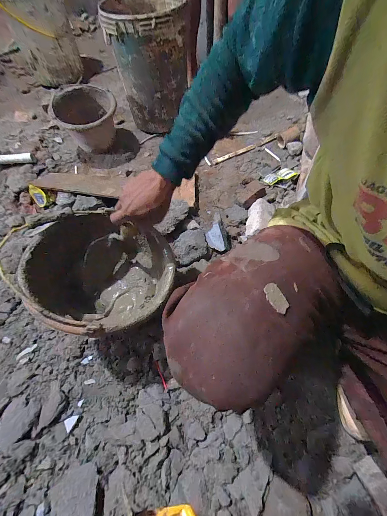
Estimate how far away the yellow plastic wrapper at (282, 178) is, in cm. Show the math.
Opposite edges: (265, 183), (297, 171)
Actual span ≈ 13.3 cm
Apparent span = sqrt((297 - 265)^2 + (183 - 171)^2) = 34 px
Focal length ≈ 220 px
Depth = focal length * actual span / apparent span = 220 * 13.3 / 34 = 86.1 cm
